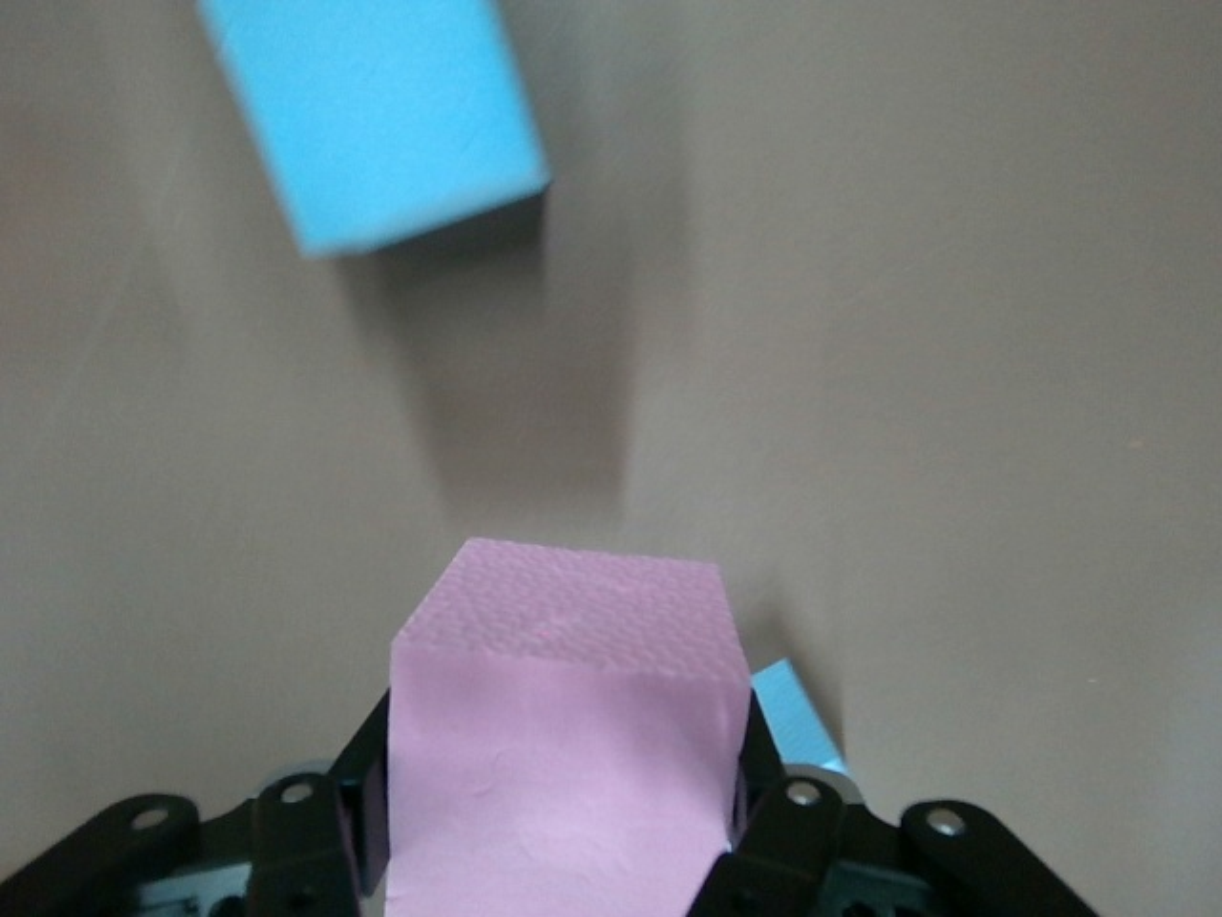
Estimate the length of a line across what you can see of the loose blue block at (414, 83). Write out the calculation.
True span: about 6.3 cm
Opposite edges: (252, 136), (508, 53)
Span in pixels = sqrt((508 - 252)^2 + (136 - 53)^2) = 269 px
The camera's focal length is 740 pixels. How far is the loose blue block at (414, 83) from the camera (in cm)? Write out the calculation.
Depth = focal length * true span / span in pixels = 740 * 6.3 / 269 = 17.3 cm
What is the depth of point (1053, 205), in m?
0.245
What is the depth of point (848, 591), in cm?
28.2
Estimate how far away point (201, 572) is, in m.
0.265
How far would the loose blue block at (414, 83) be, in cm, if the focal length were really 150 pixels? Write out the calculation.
Depth = focal length * true span / span in pixels = 150 * 6.3 / 269 = 3.5 cm
